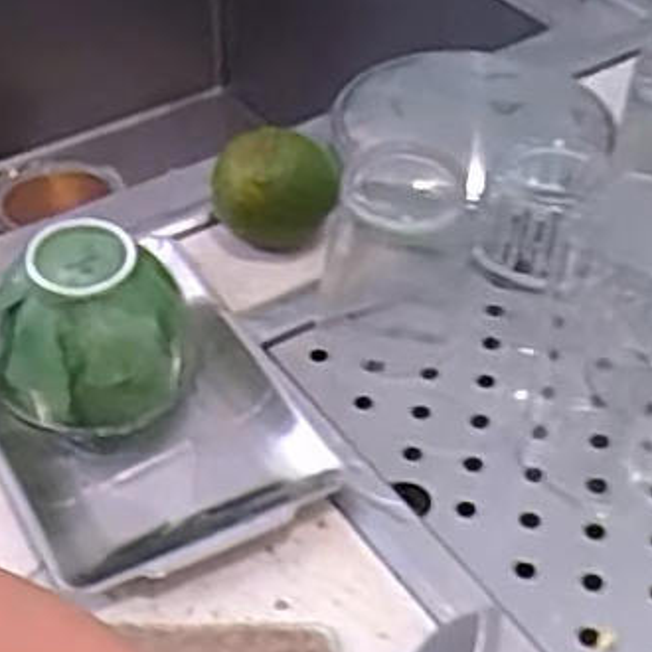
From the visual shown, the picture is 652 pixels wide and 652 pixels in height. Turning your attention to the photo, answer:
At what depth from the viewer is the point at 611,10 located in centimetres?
95.2

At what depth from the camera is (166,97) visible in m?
1.375

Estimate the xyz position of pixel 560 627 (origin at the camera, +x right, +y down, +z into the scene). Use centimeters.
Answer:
(9.6, 12.4, 50.2)

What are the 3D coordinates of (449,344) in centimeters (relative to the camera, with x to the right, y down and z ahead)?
(6.3, 1.0, 62.8)

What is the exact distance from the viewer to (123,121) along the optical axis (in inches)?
54.48

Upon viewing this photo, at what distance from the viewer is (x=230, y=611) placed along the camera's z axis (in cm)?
50.6

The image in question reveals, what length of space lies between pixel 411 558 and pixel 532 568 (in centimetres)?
5.2

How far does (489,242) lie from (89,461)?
241mm

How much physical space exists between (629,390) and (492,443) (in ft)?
0.245

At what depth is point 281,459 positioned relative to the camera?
0.560 m

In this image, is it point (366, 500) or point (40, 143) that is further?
point (40, 143)

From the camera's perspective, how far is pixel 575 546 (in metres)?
0.534

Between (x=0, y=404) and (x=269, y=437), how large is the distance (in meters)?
0.133

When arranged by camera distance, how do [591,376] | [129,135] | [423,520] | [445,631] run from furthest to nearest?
1. [129,135]
2. [591,376]
3. [423,520]
4. [445,631]

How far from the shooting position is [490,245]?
2.140 ft

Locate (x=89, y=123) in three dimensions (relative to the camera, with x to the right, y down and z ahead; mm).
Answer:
(-277, -237, 1409)

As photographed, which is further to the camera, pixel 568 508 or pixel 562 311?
pixel 562 311

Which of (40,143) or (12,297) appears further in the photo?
(40,143)

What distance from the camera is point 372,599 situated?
1.673 feet

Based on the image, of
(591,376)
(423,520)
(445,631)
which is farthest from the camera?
(591,376)

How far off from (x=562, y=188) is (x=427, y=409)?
134 mm

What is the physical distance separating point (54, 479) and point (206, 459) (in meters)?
0.076

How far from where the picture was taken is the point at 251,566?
0.520 meters
